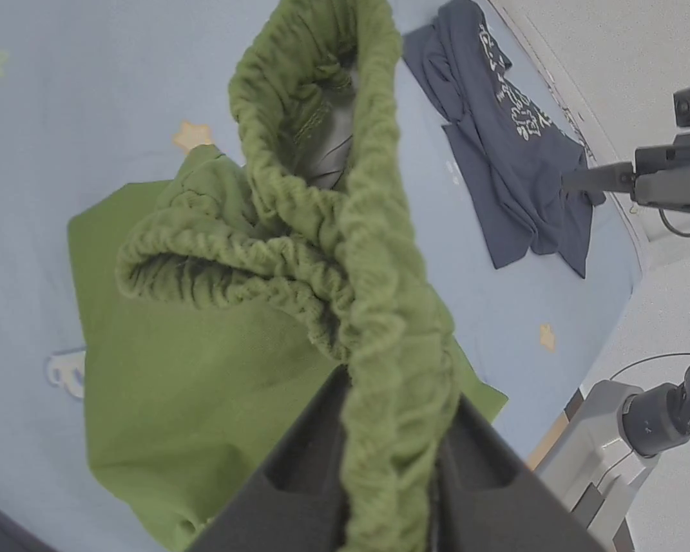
[INFO] the spot at pixel 553,458 or the spot at pixel 631,78 in front: the spot at pixel 553,458
[INFO] the spot at pixel 103,311/the spot at pixel 540,241 farther from lens: the spot at pixel 540,241
[INFO] line length the spot at pixel 509,428 to the spot at pixel 103,311: 37.6 centimetres
[INFO] closer: the spot at pixel 486,355 or the spot at pixel 142,157: the spot at pixel 142,157
[INFO] the spot at pixel 509,428 distance to camera: 32.8 centimetres
